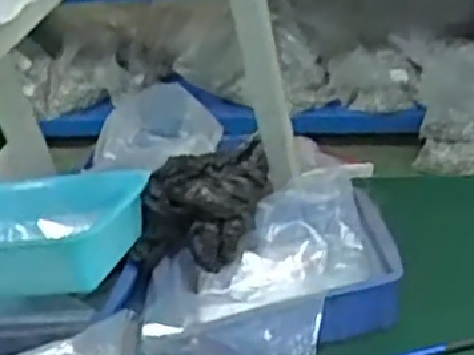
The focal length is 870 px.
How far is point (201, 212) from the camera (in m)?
0.92
